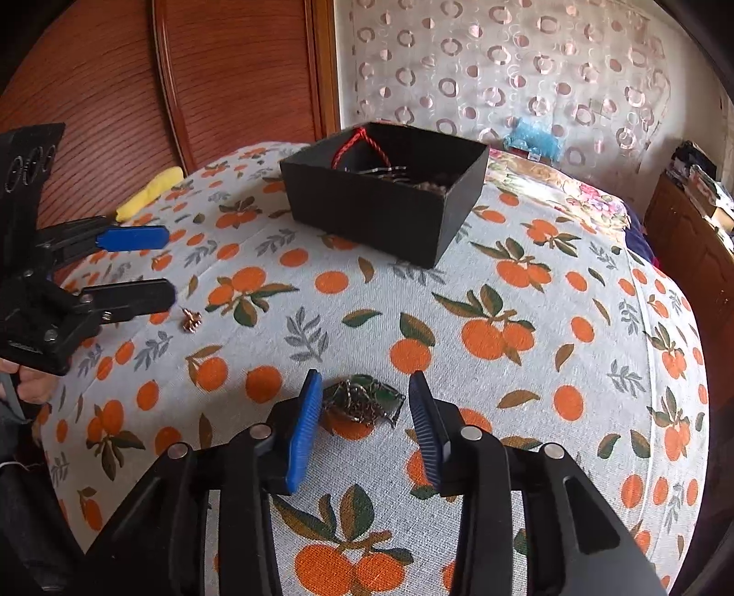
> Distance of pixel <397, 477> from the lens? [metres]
0.105 m
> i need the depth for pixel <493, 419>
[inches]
4.6 in
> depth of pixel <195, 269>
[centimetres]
19.5 cm
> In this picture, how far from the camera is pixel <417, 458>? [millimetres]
110 mm
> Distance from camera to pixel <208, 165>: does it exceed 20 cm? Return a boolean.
true
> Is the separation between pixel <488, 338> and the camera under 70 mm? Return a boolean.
false
